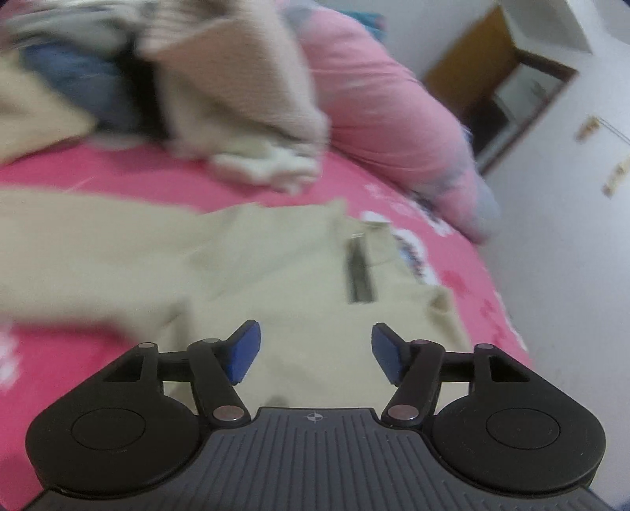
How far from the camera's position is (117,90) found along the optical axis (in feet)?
0.843

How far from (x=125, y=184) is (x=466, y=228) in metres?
1.028

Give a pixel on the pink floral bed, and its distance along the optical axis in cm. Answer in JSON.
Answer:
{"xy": [465, 283], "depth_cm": 68.1}

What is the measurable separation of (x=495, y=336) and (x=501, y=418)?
684 mm

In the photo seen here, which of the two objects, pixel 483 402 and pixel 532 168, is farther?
pixel 532 168

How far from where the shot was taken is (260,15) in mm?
220

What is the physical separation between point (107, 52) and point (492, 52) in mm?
2640

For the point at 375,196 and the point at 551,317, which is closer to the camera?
the point at 375,196

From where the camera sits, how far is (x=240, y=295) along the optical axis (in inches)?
9.84

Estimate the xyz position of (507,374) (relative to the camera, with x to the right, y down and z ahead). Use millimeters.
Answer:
(59, 36, 72)

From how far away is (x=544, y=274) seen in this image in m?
1.245

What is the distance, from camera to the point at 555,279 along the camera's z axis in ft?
3.848

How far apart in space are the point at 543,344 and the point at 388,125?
4.397ft

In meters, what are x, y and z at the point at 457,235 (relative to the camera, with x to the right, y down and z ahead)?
(0.494, -0.082, 0.943)

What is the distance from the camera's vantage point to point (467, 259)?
2.749 ft

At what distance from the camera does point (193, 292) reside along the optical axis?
8.40 inches

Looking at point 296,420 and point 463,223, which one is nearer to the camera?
point 296,420

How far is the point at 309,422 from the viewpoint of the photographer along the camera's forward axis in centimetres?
5.9
